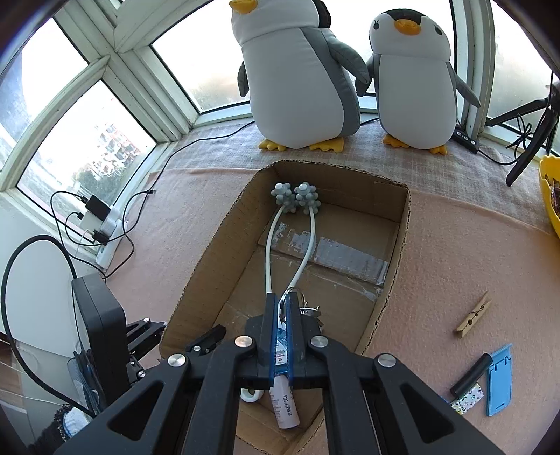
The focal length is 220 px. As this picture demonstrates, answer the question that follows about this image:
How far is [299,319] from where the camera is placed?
0.094 meters

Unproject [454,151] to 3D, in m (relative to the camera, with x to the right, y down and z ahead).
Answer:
(0.269, -0.143, 0.232)

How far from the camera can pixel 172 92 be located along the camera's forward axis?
0.419 meters

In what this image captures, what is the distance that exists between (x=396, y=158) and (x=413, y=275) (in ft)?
0.567

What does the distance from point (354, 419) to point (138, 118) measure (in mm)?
705

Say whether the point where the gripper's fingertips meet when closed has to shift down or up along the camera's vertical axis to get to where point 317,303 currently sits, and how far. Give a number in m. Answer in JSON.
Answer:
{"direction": "down", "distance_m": 0.023}

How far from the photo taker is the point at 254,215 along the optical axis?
0.831 feet

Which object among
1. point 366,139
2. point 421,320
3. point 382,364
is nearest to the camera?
point 382,364

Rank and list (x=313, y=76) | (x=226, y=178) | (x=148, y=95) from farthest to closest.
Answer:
(x=148, y=95) > (x=226, y=178) > (x=313, y=76)

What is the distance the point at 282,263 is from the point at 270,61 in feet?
0.867

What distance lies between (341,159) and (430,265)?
0.193 meters

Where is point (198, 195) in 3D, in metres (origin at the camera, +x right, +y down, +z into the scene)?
(-0.149, -0.087, 0.365)

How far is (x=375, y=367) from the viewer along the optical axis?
62 mm

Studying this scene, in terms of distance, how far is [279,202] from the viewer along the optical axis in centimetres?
24.6

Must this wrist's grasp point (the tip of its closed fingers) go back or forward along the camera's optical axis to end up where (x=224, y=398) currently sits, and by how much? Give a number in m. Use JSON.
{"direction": "back", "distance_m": 0.080}

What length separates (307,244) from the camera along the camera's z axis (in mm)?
241

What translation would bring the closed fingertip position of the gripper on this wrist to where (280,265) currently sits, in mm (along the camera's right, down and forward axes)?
(-2, -13, 114)

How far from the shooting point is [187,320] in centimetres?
20.7

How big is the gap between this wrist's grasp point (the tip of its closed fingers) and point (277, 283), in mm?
106

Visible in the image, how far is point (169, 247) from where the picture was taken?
0.332 m

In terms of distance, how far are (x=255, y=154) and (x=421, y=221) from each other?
29.2cm

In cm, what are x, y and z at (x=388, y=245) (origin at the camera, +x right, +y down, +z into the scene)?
(11.2, 0.2, 20.7)

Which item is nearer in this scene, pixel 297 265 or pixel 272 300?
pixel 272 300

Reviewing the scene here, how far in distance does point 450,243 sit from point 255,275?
23.0cm

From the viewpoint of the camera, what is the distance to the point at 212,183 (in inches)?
14.36

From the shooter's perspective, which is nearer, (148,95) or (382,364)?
(382,364)

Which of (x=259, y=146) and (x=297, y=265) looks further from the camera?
(x=259, y=146)
